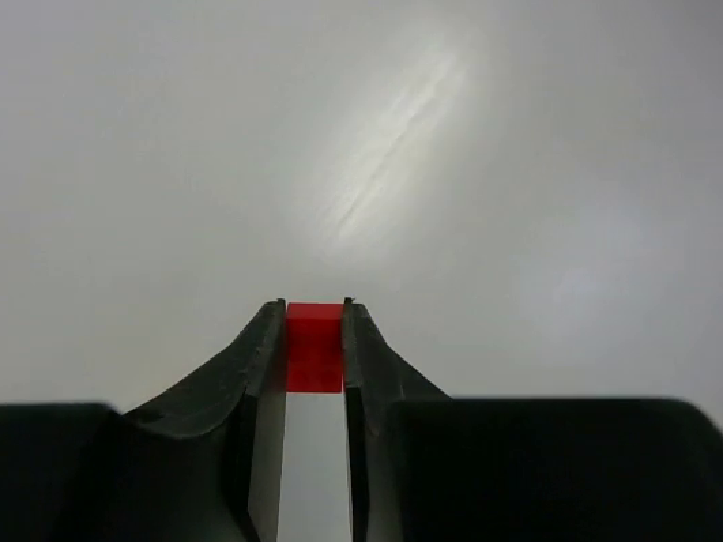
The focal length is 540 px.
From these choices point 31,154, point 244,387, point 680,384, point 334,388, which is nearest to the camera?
point 244,387

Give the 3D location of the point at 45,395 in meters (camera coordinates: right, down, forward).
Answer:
(-0.177, 0.070, 0.293)

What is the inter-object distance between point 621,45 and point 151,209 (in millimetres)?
286

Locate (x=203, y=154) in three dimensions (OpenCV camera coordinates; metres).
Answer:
(-0.089, -0.066, 0.296)

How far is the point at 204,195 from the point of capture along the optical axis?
29.6cm

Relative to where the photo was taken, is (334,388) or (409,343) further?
(409,343)

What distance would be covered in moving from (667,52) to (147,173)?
307mm

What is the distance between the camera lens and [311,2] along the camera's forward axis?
29.8 cm

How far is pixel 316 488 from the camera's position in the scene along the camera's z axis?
0.302 meters

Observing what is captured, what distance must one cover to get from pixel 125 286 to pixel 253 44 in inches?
6.12

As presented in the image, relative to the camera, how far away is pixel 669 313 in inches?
12.24

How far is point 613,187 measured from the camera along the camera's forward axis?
30.8 cm

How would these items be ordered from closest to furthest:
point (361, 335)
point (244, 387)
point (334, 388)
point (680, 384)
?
point (244, 387) < point (361, 335) < point (334, 388) < point (680, 384)

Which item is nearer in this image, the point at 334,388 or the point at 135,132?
the point at 334,388

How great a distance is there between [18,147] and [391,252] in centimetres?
22.0

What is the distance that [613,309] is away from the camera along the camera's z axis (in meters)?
0.309

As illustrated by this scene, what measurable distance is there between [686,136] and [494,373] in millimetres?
176

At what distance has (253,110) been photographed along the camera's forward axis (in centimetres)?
29.7

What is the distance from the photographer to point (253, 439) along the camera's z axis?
79 millimetres

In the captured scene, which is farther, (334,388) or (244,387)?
(334,388)

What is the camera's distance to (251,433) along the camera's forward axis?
77 mm

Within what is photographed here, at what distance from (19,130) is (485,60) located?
0.269m

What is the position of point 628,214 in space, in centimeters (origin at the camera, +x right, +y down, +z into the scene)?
(15.3, -3.3, 30.9)
